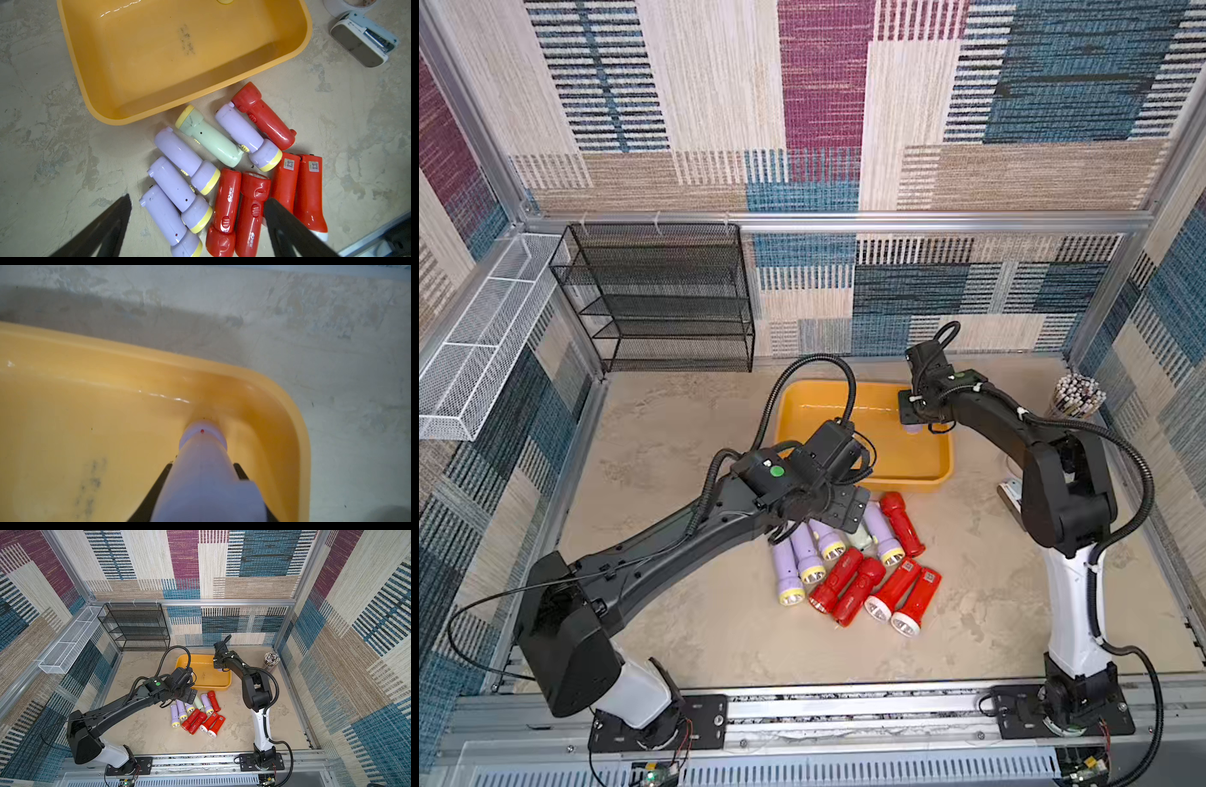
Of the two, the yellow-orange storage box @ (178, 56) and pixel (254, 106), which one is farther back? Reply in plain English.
The yellow-orange storage box @ (178, 56) is more distant.

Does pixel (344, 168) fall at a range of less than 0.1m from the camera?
No.

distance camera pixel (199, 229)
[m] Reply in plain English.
Its depth is about 0.214m.

